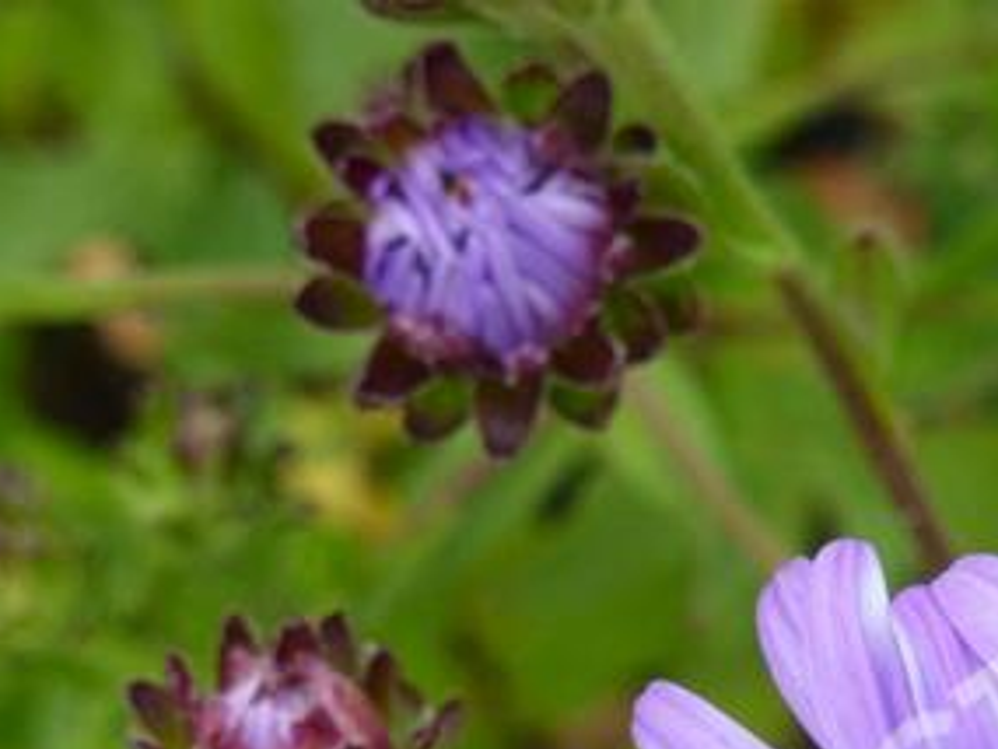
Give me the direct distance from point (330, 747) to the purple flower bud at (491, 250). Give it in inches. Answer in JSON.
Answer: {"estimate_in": 0.7}
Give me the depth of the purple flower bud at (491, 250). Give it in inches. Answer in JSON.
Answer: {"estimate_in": 5.7}
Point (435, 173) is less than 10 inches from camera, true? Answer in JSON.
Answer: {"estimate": true}
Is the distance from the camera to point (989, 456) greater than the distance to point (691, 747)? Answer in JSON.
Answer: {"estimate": true}
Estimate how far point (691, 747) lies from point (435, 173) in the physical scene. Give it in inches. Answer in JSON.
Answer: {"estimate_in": 1.0}
